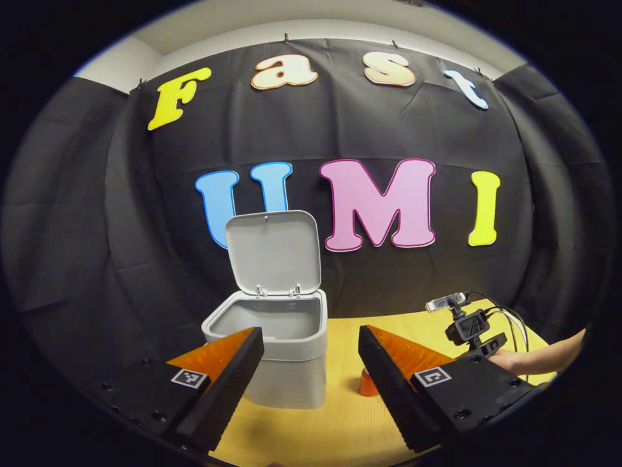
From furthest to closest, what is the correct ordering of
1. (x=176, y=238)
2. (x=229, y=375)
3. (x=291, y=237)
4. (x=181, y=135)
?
1. (x=176, y=238)
2. (x=181, y=135)
3. (x=291, y=237)
4. (x=229, y=375)

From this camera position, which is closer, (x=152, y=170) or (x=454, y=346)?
(x=454, y=346)

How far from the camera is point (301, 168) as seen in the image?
23.13 inches

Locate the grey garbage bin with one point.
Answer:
[283,350]

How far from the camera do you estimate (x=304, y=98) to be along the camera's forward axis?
53.0cm

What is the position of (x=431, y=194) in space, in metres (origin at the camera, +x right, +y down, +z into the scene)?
(0.370, -0.140, 0.550)

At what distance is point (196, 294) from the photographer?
0.749 meters

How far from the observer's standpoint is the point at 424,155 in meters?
0.523

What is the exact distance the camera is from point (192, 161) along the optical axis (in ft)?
1.978

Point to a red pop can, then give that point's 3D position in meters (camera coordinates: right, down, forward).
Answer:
(368, 384), at (0.130, 0.381, 0.333)

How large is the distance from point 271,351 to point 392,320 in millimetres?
595

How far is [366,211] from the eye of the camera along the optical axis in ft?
1.939

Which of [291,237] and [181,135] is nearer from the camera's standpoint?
[291,237]

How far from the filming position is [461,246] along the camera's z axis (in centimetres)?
57.9

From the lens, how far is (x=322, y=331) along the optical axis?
0.271 metres

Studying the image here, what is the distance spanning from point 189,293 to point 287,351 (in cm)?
71.1

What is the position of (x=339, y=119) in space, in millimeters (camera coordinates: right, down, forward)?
(87, -392, 537)

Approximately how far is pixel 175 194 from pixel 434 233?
0.914m

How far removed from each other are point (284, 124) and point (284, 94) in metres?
0.135

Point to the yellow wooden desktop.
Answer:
[341, 415]
